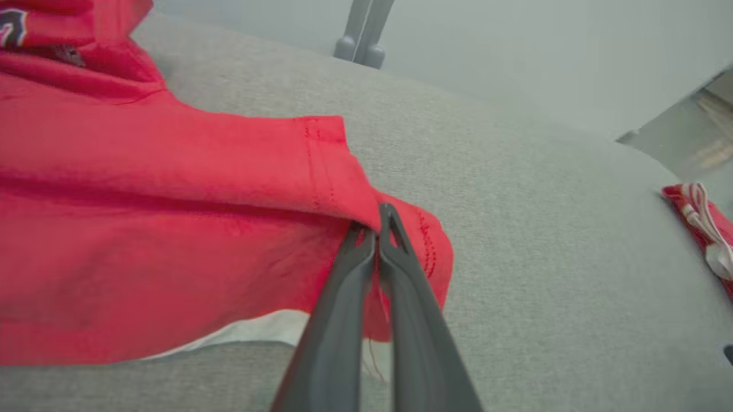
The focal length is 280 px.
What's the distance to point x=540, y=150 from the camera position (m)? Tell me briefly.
The range from the camera to point x=540, y=150 is 0.32 m.
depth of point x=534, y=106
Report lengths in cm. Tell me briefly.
The camera is separated from point x=534, y=106 by 75 cm.
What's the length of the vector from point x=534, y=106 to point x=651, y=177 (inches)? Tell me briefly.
A straight line from point x=534, y=106 to point x=651, y=177 would be 16 in long.
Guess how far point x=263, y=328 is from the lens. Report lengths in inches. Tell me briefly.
Relative to the camera, point x=263, y=328 sits at a depth of 5 in.
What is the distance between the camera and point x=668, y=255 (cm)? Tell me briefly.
From the viewpoint of this photo, point x=668, y=255 is 31 cm away.
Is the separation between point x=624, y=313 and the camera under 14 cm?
nope
